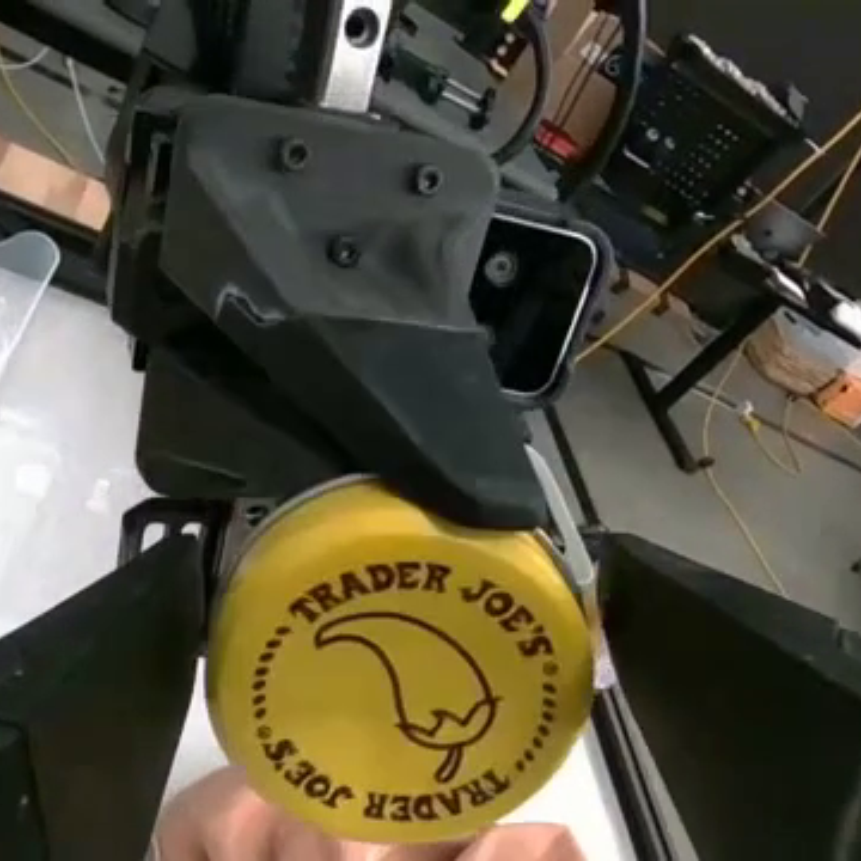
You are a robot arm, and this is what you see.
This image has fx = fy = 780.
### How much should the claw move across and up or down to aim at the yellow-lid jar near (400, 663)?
left 0.003 m; down 0.003 m

